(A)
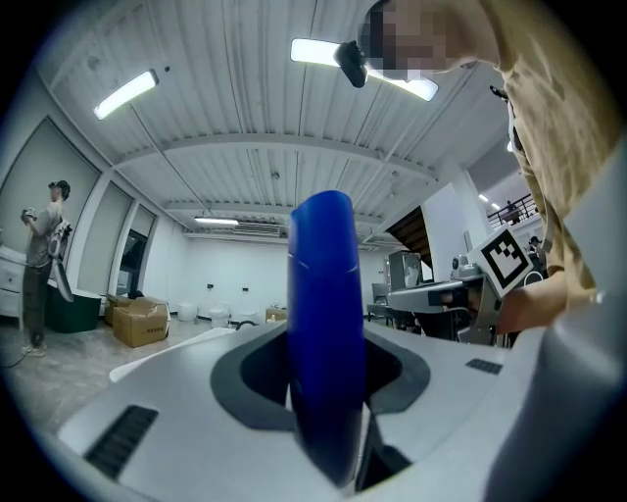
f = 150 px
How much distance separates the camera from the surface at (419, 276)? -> approx. 288 centimetres
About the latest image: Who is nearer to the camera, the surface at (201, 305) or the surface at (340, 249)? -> the surface at (340, 249)
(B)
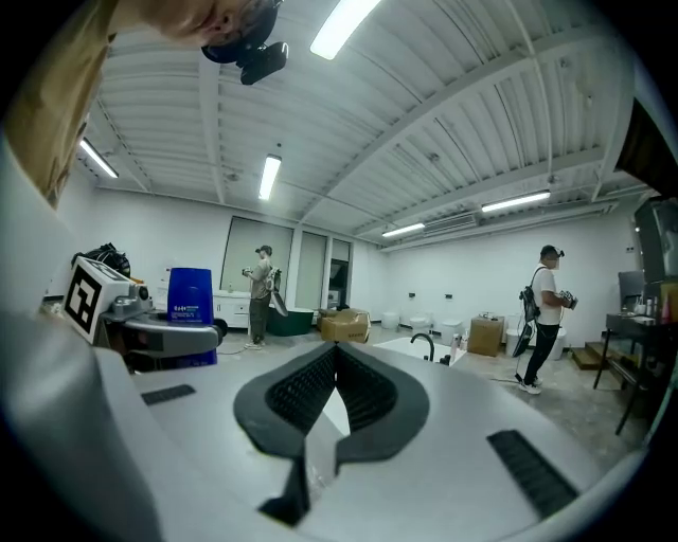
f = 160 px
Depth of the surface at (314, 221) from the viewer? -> approx. 421 centimetres
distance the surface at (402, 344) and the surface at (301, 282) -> approx. 314 centimetres
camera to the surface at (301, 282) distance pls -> approx. 427 centimetres
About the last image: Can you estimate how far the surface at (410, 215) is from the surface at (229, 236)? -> approx. 419 centimetres
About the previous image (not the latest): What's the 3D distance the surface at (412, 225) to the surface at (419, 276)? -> approx. 122 centimetres
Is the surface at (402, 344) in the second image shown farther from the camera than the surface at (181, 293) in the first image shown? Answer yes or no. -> no
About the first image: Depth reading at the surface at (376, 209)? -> approx. 320 centimetres
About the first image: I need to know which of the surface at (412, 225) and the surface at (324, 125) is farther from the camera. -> the surface at (412, 225)
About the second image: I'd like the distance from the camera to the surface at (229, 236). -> approx. 340 centimetres
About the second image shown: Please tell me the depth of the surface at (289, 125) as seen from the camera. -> approx. 148 centimetres
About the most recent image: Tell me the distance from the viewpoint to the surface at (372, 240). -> approx. 517 centimetres
